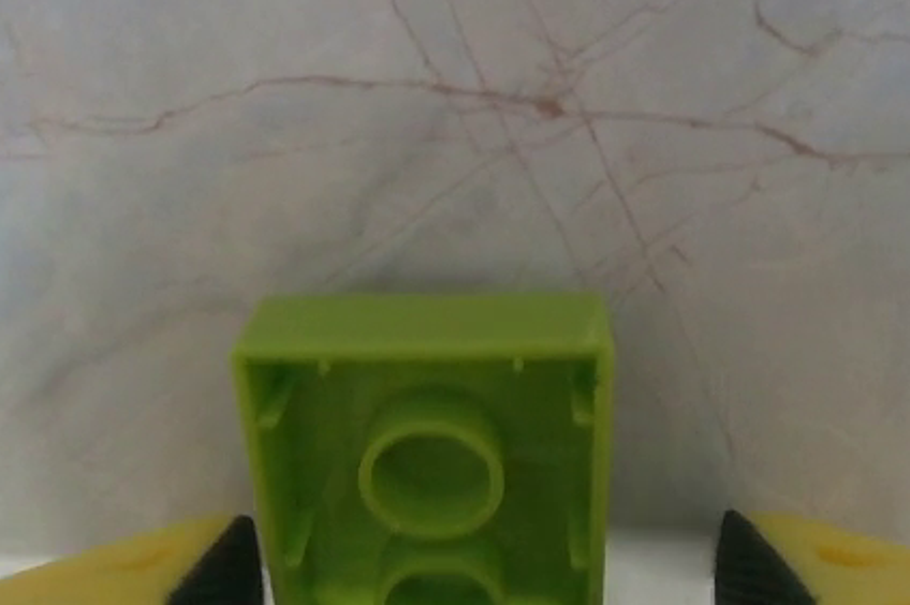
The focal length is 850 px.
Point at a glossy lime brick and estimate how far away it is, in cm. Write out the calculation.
Pixel: (430, 430)
Opposite edges: (260, 522), (604, 522)
Size in the image = 604 - 260 = 344 px
True size ≈ 3.1 cm
Depth = focal length × true size / size in the image = 850 × 3.1 / 344 = 7.7 cm
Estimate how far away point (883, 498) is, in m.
0.090
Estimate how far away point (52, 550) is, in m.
0.097
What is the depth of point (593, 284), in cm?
8.1
